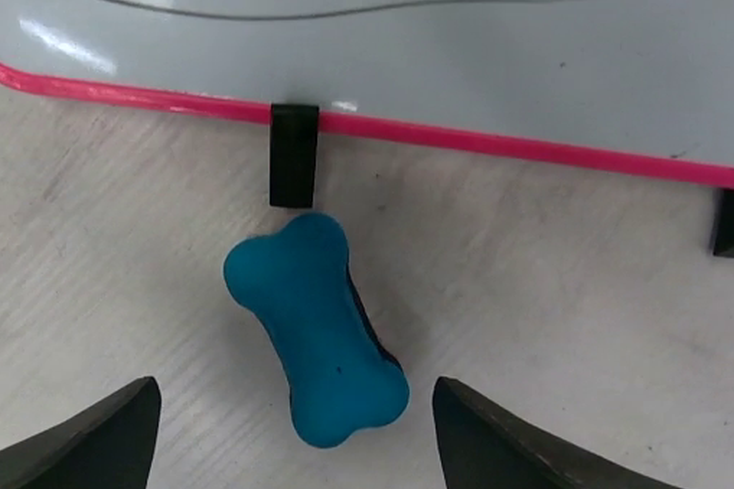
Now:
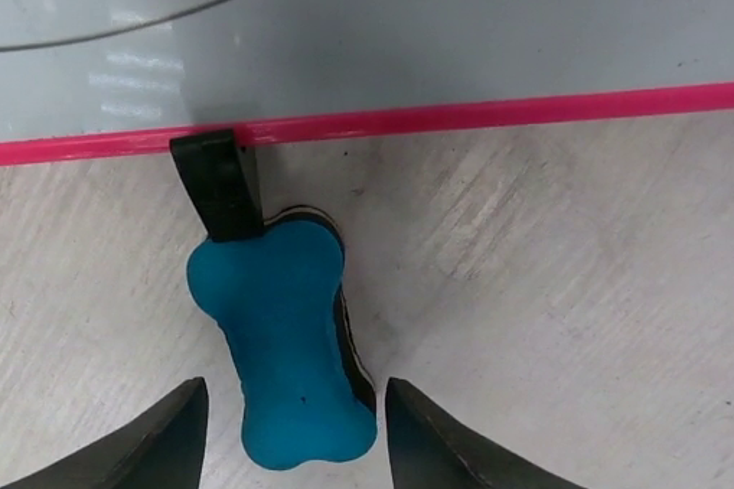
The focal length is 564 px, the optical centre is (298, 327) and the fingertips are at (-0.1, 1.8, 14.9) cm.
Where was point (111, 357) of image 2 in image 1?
[136, 311]
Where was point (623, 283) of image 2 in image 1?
[574, 324]
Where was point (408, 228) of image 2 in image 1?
[415, 246]
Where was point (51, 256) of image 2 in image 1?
[114, 209]
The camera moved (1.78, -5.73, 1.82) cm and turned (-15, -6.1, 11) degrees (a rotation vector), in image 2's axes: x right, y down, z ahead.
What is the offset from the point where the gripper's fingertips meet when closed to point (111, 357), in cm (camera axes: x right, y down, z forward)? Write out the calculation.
Match in image 1: (136, 311)
Lens distortion: small
With the camera's turn undone = (136, 311) rotated by (15, 6.1, -11) degrees = (180, 188)
Parallax in y = 188 - 357 = -169 px
Pixels from centre = 188 - 327 = -139 px
Depth = (focal length * move down - pixels from centre * move ahead) / parallax = (564 * (-5.73) - (-139) * 1.82) / (-169) = (-3231.72 - (-252.98)) / (-169) = -2978.74 / (-169) = 17.6 cm
Right of the camera = (x - centre x) * depth / focal length = (111 - 298) * 17.6 / 564 = -5.8 cm
Down from the camera = (y - centre y) * depth / focal length = (357 - 327) * 17.6 / 564 = 0.9 cm
Offset = (right, down, depth) - fingertips = (-5.8, 0.9, 17.6) - (-0.1, 1.8, 14.9) = (-5.7, -0.9, 2.7) cm
Between the fingers? no
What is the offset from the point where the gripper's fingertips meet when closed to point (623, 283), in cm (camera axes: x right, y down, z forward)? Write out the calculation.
Match in image 1: (574, 324)
Lens distortion: small
With the camera's turn undone = (574, 324) rotated by (15, 6.1, -11) degrees = (648, 102)
Parallax in y = 102 - 283 = -181 px
Pixels from centre = 102 - 327 = -225 px
Depth = (focal length * move down - pixels from centre * move ahead) / parallax = (564 * (-5.73) - (-225) * 1.82) / (-181) = (-3231.72 - (-409.5)) / (-181) = -2822.22 / (-181) = 15.6 cm
Right of the camera = (x - centre x) * depth / focal length = (623 - 298) * 15.6 / 564 = 9.0 cm
Down from the camera = (y - centre y) * depth / focal length = (283 - 327) * 15.6 / 564 = -1.2 cm
Offset = (right, down, depth) - fingertips = (9.0, -1.2, 15.6) - (-0.1, 1.8, 14.9) = (9.1, -3.0, 0.7) cm
Between the fingers? no
